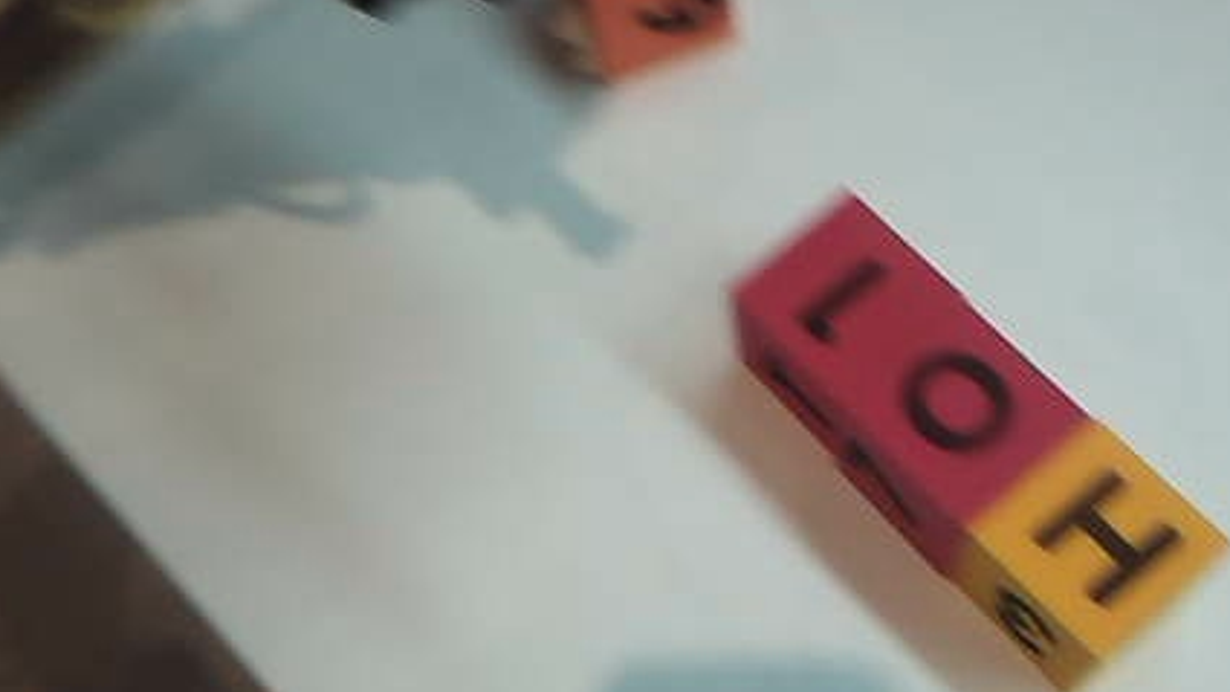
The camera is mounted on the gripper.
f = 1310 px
[request] Sorting the pink block at column 930, row 412 and the yellow block at column 1083, row 551 by pixel row counted from the top, smallest first, which ends up first in the list: the pink block at column 930, row 412 or the yellow block at column 1083, row 551?
a) the yellow block
b) the pink block
[reply] b
[request] Going from the bottom of the image toward the top, which do you get to later: the pink block at column 930, row 412 or the yellow block at column 1083, row 551?
a) the yellow block
b) the pink block
[reply] b
